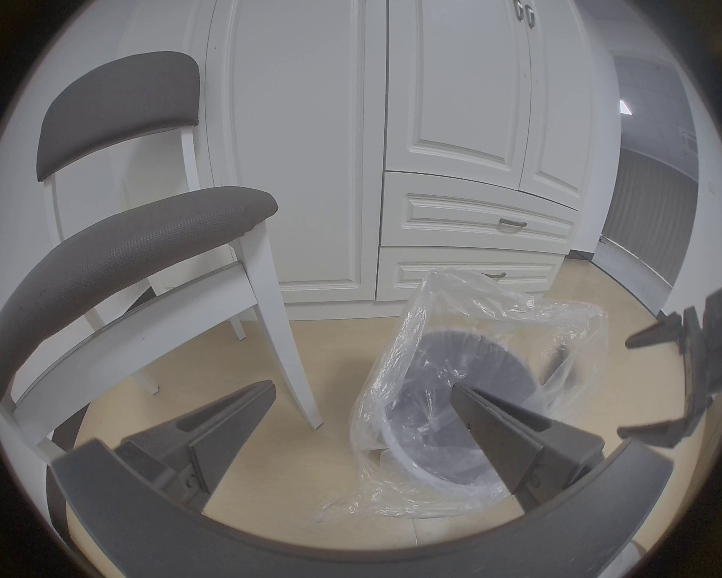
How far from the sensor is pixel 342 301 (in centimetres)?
59.9

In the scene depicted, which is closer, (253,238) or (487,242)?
(253,238)

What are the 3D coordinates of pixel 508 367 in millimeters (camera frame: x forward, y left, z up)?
(237, -223, -117)

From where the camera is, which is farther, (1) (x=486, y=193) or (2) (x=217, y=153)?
(1) (x=486, y=193)

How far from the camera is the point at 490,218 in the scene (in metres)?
0.46

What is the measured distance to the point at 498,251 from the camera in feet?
1.73

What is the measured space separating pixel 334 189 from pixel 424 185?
20.8 centimetres

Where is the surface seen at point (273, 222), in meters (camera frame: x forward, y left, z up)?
(0.436, 0.213, 0.164)

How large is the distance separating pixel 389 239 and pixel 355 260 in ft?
0.35

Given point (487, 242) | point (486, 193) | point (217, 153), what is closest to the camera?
point (217, 153)

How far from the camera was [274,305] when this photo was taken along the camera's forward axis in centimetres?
17.8

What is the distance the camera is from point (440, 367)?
276mm

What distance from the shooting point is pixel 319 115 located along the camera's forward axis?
31.2cm

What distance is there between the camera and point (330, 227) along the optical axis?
1.498 ft

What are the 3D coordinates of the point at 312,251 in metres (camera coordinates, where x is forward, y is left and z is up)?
(0.488, 0.124, 0.099)

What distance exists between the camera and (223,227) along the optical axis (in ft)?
0.33

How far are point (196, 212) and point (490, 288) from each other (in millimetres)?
246

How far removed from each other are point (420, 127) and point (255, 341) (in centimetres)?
72.1

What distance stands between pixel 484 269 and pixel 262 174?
0.68 metres

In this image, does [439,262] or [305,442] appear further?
[439,262]

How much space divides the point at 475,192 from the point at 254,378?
751mm

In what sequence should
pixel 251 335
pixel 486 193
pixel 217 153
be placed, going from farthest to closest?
pixel 251 335
pixel 486 193
pixel 217 153

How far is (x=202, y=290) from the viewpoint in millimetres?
120
